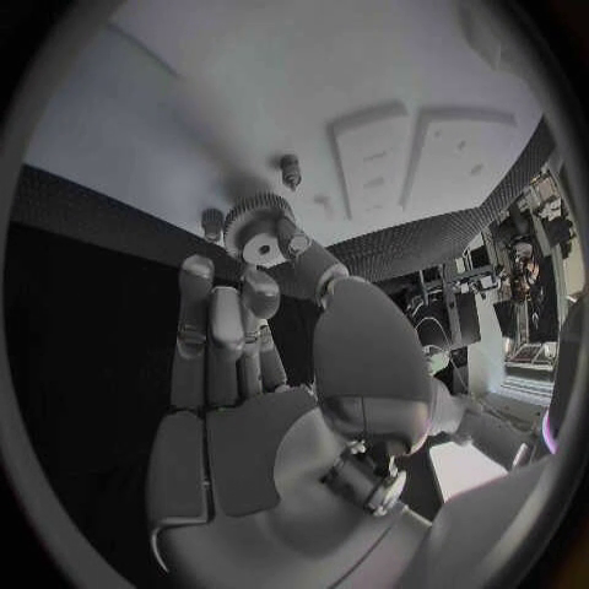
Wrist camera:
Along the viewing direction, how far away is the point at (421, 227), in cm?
about 22.3 cm

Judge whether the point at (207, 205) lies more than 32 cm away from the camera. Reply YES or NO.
NO

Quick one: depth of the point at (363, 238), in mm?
about 253 mm

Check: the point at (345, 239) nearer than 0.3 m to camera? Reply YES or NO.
YES

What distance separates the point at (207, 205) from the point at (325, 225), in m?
about 0.137 m

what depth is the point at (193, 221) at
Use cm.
about 14.9 cm

